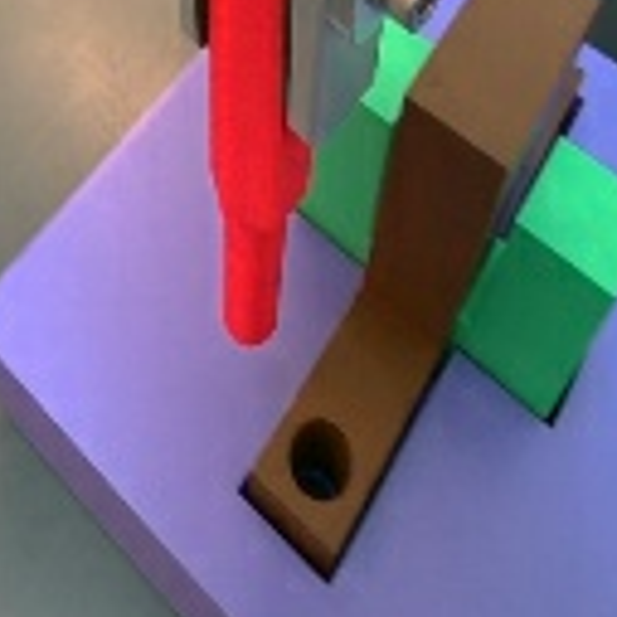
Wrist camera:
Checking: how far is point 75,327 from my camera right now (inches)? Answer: Approximately 9.7 in
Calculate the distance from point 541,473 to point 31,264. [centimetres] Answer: Approximately 17.3 cm
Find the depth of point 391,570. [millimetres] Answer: Approximately 228 mm
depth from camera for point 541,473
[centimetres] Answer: Approximately 24.5 cm
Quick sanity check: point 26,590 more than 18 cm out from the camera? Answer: Yep
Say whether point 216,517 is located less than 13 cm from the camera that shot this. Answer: Nope
